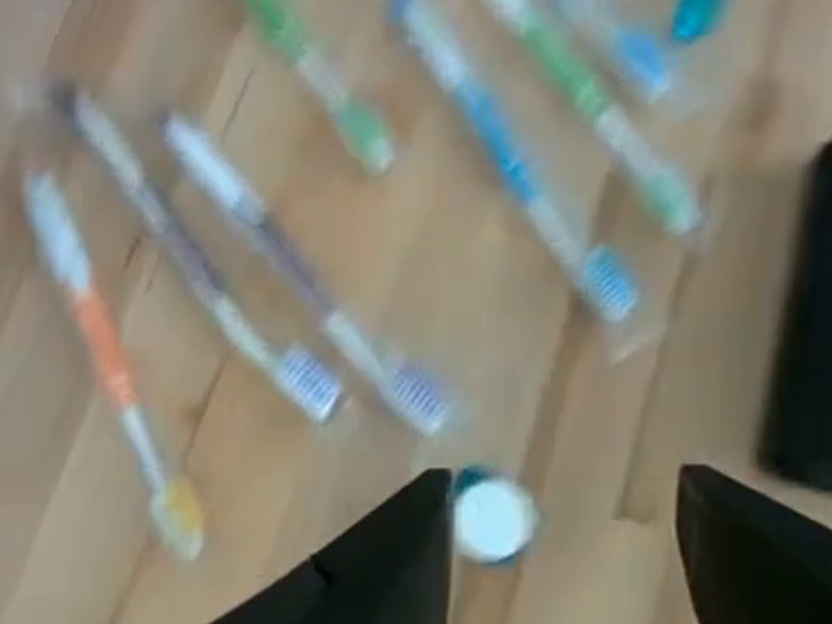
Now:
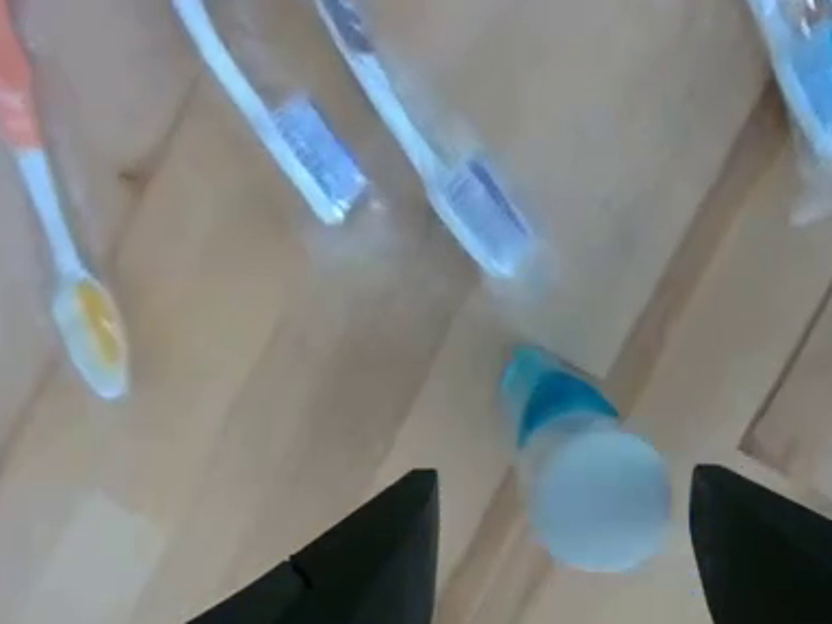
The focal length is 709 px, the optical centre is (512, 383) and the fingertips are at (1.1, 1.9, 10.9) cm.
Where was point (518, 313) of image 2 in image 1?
[450, 450]
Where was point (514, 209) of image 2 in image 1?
[435, 388]
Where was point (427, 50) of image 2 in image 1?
[369, 305]
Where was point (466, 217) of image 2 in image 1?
[406, 400]
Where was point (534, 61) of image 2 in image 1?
[432, 300]
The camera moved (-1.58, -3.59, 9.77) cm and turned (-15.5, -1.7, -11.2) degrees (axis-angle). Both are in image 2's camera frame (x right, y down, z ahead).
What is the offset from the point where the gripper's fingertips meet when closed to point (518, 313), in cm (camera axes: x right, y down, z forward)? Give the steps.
Same point in image 1: (450, 450)
Lens distortion: small
With the camera's turn undone = (450, 450) rotated by (15.5, 1.7, 11.2) degrees = (477, 246)
Disparity in y = 246 − 313 = -67 px
Pixels from centre = 246 − 383 = -137 px
Depth = (focal length × move down − pixels from centre × move ahead) ÷ disparity = (709 × (-3.59) − (-137) × 9.77) ÷ (-67) = (-2545.31 − (-1338.49)) ÷ (-67) = -1206.82 ÷ (-67) = 18.0 cm
Right of the camera = (x − centre x) × depth ÷ focal length = (518 − 512) × 18.0 ÷ 709 = 0.2 cm
Down from the camera = (y − centre y) × depth ÷ focal length = (313 − 383) × 18.0 ÷ 709 = -1.8 cm
From the fingertips = (right, down, depth) − fingertips = (0.2, -1.8, 18.0) − (1.1, 1.9, 10.9) = (-0.9, -3.7, 7.1) cm
Is that point where the fingertips would close? no
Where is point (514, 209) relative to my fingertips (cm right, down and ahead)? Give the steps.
Same point in image 1: (435, 388)
Lens distortion: small
With the camera's turn undone = (435, 388) rotated by (15.5, 1.7, 11.2) degrees = (473, 179)
Disparity in x = 473 − 514 = -41 px
Pixels from centre = 473 − 512 = -39 px
Depth = (focal length × move right − pixels from centre × move ahead) ÷ disparity = (709 × (-1.58) − (-39) × 9.77) ÷ (-41) = (-1120.22 − (-381.03)) ÷ (-41) = -739.19 ÷ (-41) = 18.0 cm
Right of the camera = (x − centre x) × depth ÷ focal length = (514 − 512) × 18.0 ÷ 709 = 0.1 cm
Down from the camera = (y − centre y) × depth ÷ focal length = (209 − 383) × 18.0 ÷ 709 = -4.4 cm
From the fingertips = (right, down, depth) − fingertips = (0.1, -4.4, 18.0) − (1.1, 1.9, 10.9) = (-1.0, -6.3, 7.1) cm
Is that point where the fingertips would close? no
